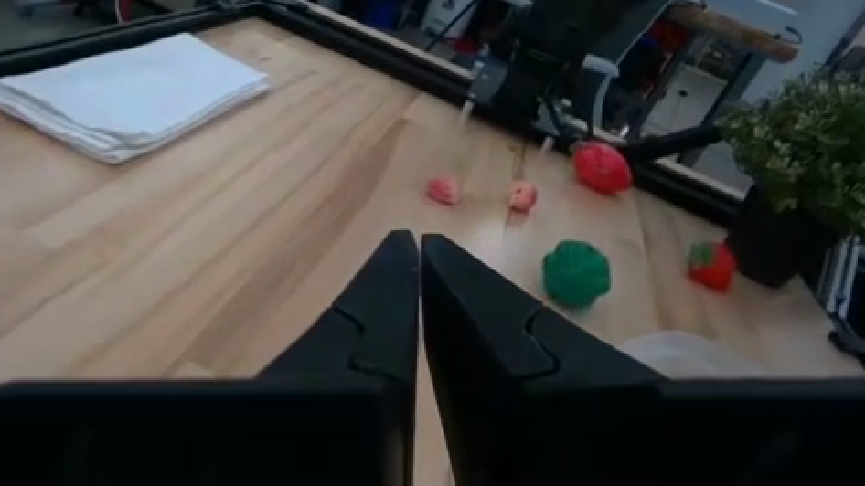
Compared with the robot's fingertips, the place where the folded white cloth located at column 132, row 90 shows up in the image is higher.
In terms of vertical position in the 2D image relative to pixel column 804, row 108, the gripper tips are further down.
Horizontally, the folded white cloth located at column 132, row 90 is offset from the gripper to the left.
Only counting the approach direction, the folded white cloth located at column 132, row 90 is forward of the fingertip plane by 38 cm.
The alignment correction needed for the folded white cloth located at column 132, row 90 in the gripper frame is 20 cm left and 5 cm down.
